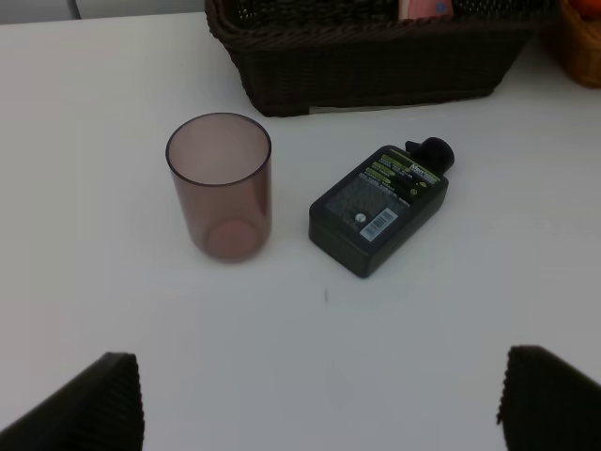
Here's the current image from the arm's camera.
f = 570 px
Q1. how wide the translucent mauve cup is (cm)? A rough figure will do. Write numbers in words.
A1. Six centimetres.

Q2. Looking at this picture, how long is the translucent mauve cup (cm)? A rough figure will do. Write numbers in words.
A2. Eleven centimetres.

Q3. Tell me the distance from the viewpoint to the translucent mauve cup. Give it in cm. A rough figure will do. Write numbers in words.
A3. Thirty-six centimetres.

